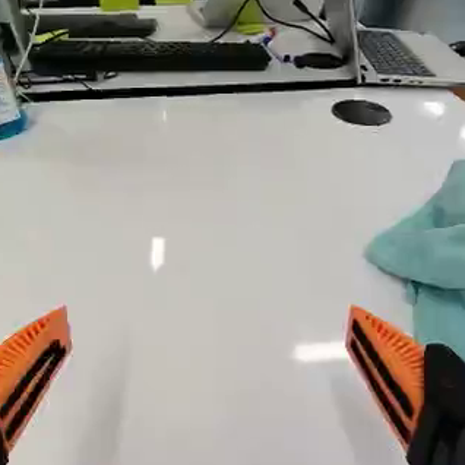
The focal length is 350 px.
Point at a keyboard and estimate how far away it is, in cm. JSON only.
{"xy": [62, 56], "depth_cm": 63.6}
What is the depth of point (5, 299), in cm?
29.2
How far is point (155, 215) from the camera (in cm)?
37.2
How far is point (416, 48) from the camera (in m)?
0.716
